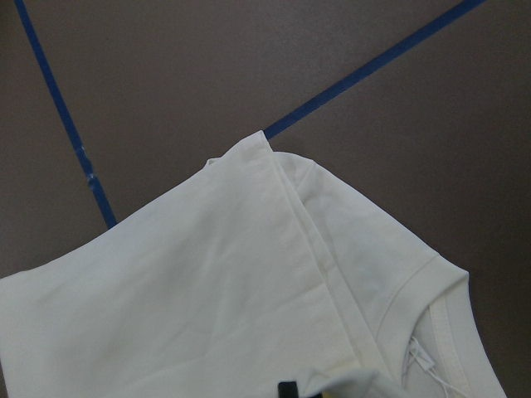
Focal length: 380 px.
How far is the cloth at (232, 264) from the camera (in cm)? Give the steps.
True span ≈ 33.2 cm
Edge pixels: (46, 264), (451, 264)
Apparent span = 451 − 46 = 405 px
Distance = focal length × true span ÷ apparent span = 380 × 33.2 ÷ 405 = 31.2 cm
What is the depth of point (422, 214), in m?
0.275
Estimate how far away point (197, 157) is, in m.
0.332
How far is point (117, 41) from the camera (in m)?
0.384
